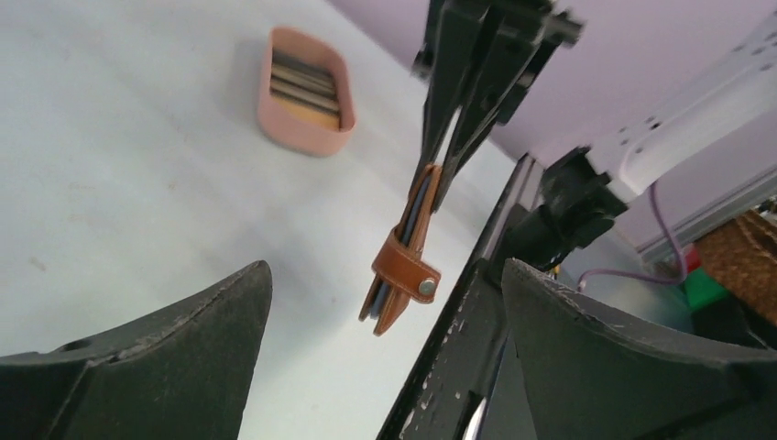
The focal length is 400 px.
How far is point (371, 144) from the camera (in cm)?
50.8
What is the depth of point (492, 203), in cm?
57.8
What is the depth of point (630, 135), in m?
0.40
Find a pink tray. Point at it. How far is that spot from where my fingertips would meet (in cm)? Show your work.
Where the fingertips would meet: at (386, 268), depth ≈ 14.9 cm
Pink tray: at (306, 131), depth ≈ 39.9 cm
Ahead = object depth − fingertip depth = 39.9 − 14.9 = 25.0 cm
Right of the fingertips ≈ -8.4 cm
Down from the fingertips ≈ -10.9 cm
Straight-line distance = √(ahead² + right² + down²) = √(25.0² + (-8.4)² + (-10.9)²) = 28.5 cm
